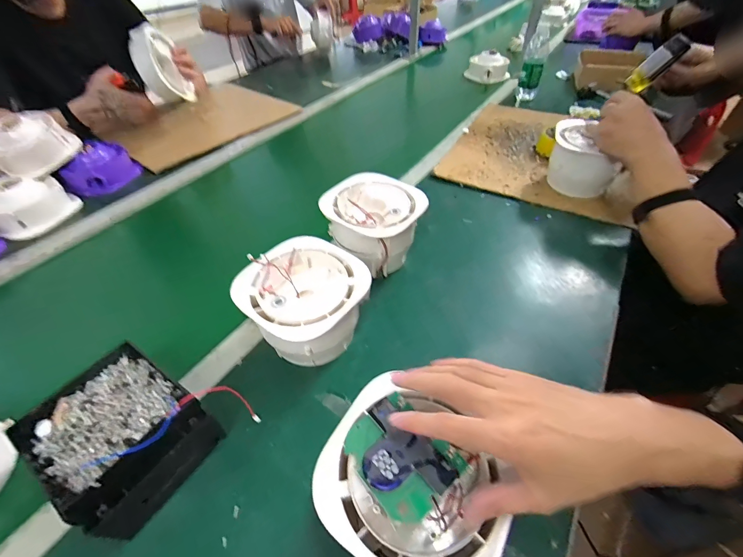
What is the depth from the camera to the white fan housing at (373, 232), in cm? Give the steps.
Opposite edges: (324, 192), (403, 264)
Real size parallel to the image plane ~ 17.1 cm
Size in pixels = sqrt((403 - 324)**2 + (264 - 192)**2) = 107 px
Focal length ~ 340 px
Depth = focal length * real size / size in pixels = 340 * 17.1 / 107 = 54.3 cm
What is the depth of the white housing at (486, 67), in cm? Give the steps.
Opposite edges: (463, 75), (510, 75)
Real size parallel to the image plane ~ 17.6 cm
Size in pixels = 510 - 463 = 47 px
Depth = focal length * real size / size in pixels = 340 * 17.6 / 47 = 127.3 cm
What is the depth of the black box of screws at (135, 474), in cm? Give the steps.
Opposite edges: (53, 507), (179, 383)
Real size parallel to the image plane ~ 17.9 cm
Size in pixels = sqrt((179 - 53)**2 + (507 - 383)**2) = 177 px
Depth = focal length * real size / size in pixels = 340 * 17.9 / 177 = 34.4 cm
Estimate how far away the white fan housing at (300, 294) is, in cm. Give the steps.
Opposite edges: (263, 253), (346, 349)
Real size parallel to the image plane ~ 16.3 cm
Size in pixels = sqrt((346 - 263)**2 + (349 - 253)**2) = 127 px
Depth = focal length * real size / size in pixels = 340 * 16.3 / 127 = 43.6 cm
